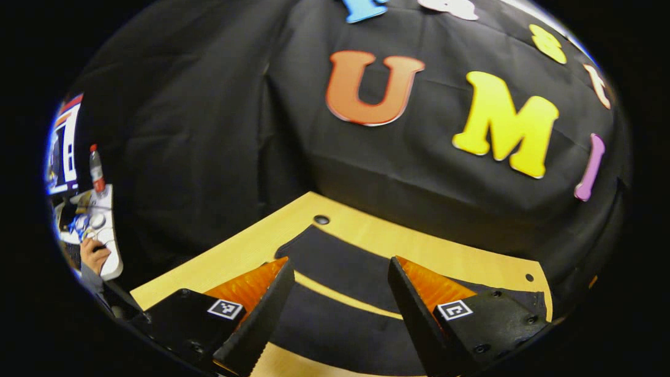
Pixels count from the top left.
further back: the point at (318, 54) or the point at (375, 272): The point at (318, 54).
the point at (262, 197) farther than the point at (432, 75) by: 411 millimetres.
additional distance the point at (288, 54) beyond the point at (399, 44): 129 millimetres.
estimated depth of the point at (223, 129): 612 millimetres.
